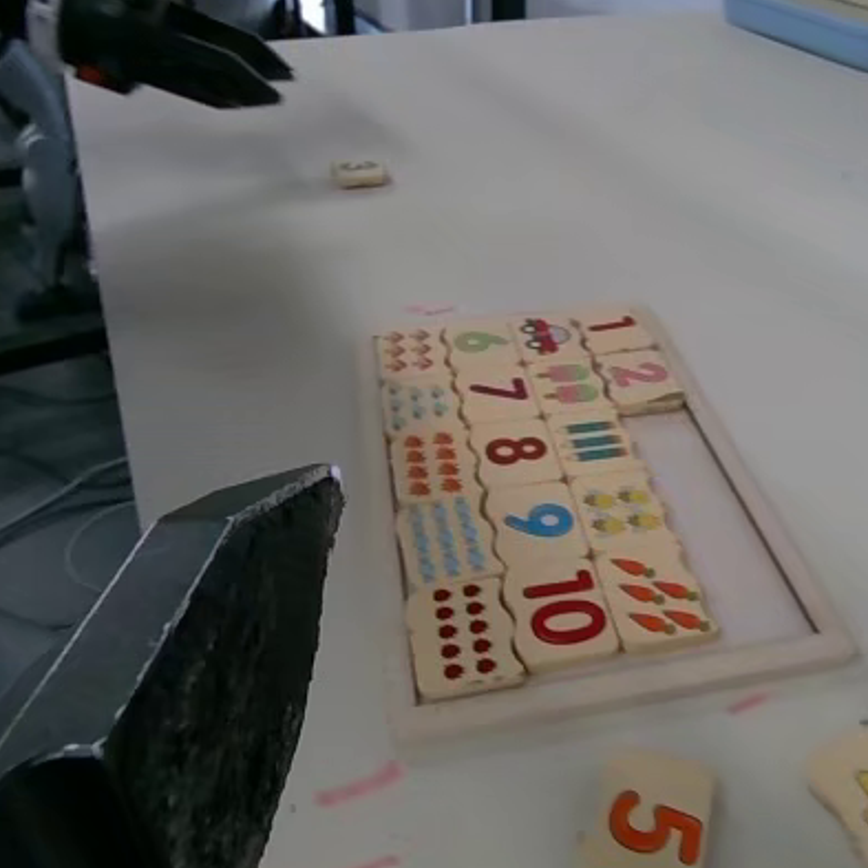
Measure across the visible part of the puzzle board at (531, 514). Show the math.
Actual size ≈ 12.7 cm
Edge pixels: (371, 539), (751, 480)
Apparent size = √((751 - 371)² + (539 - 480)²) = 385 px
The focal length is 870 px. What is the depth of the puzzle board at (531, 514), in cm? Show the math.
Depth = focal length × actual size / apparent size = 870 × 12.7 / 385 = 28.7 cm
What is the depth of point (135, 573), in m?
0.068
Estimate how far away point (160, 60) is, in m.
0.430
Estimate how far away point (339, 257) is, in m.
0.425
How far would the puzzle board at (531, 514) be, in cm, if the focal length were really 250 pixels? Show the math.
Depth = focal length × actual size / apparent size = 250 × 12.7 / 385 = 8.2 cm
